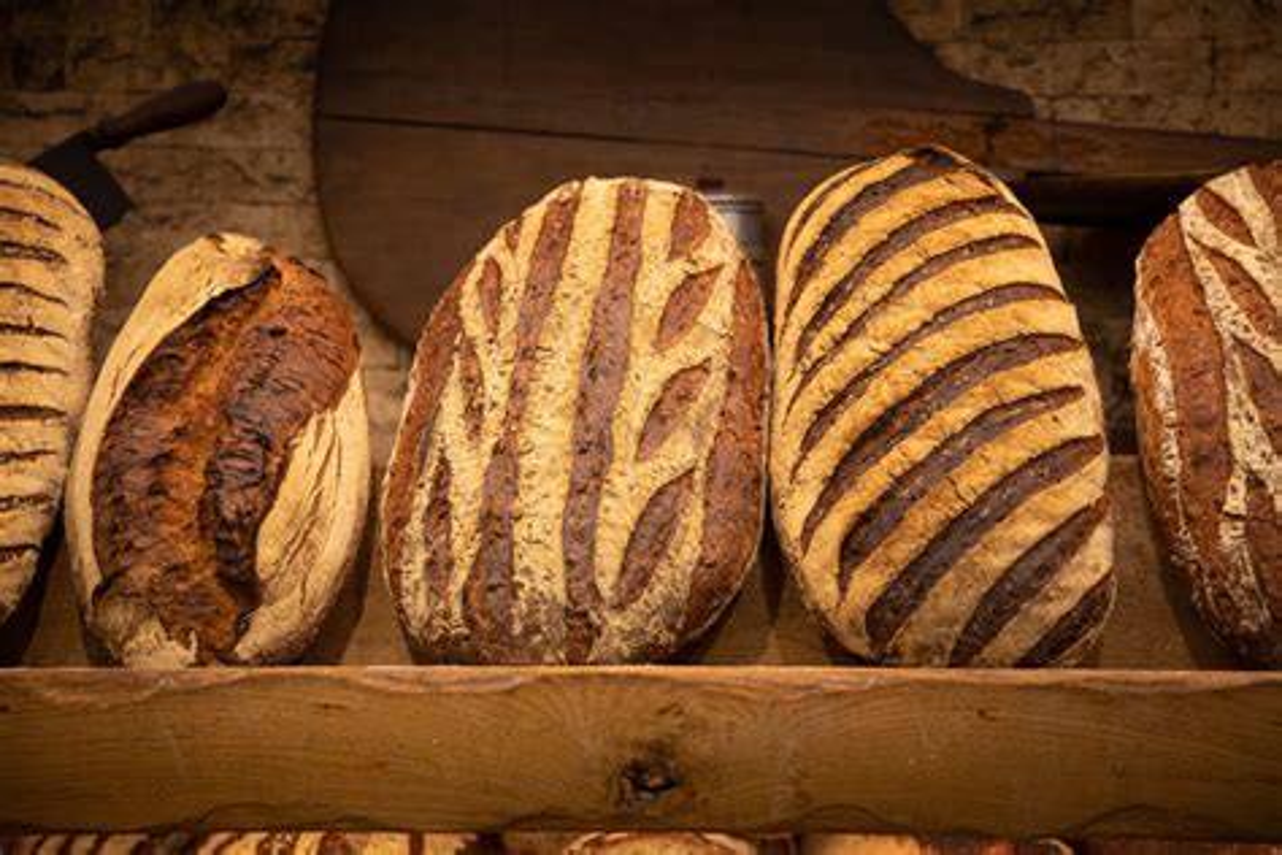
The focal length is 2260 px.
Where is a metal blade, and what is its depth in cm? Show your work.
Pixel: (85, 179)
Edge pixels: (55, 147), (123, 215)
Apparent size = √((123 - 55)² + (215 - 147)²) = 96 px
Actual size ≈ 7.5 cm
Distance = focal length · actual size / apparent size = 2260 · 7.5 / 96 = 176.6 cm
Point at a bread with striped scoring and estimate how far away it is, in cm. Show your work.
Pixel: (934, 423)
Edge pixels: (885, 158), (983, 661)
Apparent size = √((983 - 885)² + (661 - 158)²) = 512 px
Actual size ≈ 28.5 cm
Distance = focal length · actual size / apparent size = 2260 · 28.5 / 512 = 125.8 cm
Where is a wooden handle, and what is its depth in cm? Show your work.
Pixel: (160, 114)
Edge pixels: (90, 139), (225, 90)
Apparent size = √((225 - 90)² + (139 - 90)²) = 144 px
Actual size ≈ 10.7 cm
Distance = focal length · actual size / apparent size = 2260 · 10.7 / 144 = 167.9 cm
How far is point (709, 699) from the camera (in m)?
1.142
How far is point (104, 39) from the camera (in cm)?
200.8
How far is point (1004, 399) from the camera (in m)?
1.244
